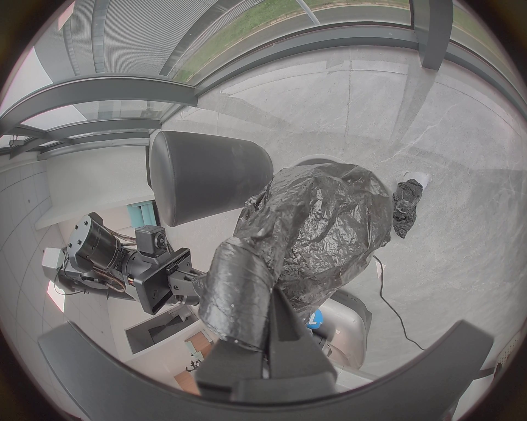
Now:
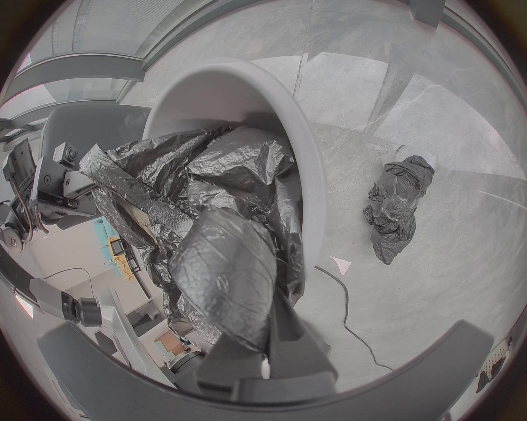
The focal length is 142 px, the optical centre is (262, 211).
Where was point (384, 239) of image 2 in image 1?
[399, 223]
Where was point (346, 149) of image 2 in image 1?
[376, 174]
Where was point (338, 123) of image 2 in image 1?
[371, 158]
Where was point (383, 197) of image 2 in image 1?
[397, 201]
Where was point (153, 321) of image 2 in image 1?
[184, 322]
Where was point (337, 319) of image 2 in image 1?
[375, 291]
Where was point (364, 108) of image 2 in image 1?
[386, 148]
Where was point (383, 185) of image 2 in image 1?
[397, 194]
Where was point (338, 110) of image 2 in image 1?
[371, 150]
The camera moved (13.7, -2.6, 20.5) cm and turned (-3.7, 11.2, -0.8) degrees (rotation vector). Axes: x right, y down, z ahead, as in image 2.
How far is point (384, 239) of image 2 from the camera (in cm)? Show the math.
Same point in image 1: (399, 223)
Lens distortion: too large to triangulate
Depth by eye ≈ 17.3 cm
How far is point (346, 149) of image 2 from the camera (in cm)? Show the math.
Same point in image 1: (376, 174)
Lens distortion: too large to triangulate
Depth by eye ≈ 23.5 cm
